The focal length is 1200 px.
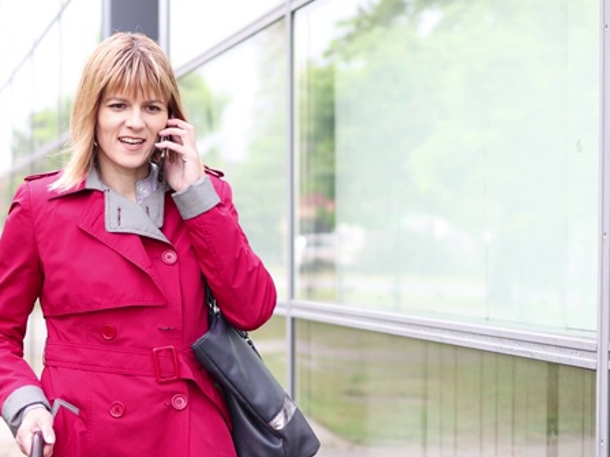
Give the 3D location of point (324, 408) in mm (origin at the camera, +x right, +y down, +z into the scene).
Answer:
(82, 777, 5180)

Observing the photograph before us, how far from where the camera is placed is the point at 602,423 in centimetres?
308

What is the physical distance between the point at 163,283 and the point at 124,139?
12.0 inches

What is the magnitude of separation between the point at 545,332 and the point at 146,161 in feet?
4.78

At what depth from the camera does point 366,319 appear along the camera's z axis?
473cm

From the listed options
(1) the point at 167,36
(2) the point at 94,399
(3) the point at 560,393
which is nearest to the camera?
(2) the point at 94,399

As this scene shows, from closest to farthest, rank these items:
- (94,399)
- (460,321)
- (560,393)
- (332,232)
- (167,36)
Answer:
(94,399)
(560,393)
(460,321)
(332,232)
(167,36)

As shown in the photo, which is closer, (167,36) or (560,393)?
(560,393)

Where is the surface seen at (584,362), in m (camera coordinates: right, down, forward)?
(0.74, 0.35, 3.17)

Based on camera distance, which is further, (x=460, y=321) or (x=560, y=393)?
(x=460, y=321)

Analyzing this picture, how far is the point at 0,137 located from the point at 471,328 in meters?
15.0

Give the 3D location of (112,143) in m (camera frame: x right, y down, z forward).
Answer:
(-0.39, -0.17, 2.45)

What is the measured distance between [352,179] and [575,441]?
6.38 feet

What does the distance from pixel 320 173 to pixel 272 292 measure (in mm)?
2799

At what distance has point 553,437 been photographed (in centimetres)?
337

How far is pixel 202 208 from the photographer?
239 centimetres

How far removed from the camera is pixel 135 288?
239 centimetres

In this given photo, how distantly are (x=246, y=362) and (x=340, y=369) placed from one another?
8.44ft

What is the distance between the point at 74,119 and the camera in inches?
98.6

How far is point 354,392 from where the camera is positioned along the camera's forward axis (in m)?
4.87

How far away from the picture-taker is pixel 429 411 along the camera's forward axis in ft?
13.7

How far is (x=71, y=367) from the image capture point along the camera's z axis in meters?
2.42

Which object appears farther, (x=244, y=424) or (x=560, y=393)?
(x=560, y=393)
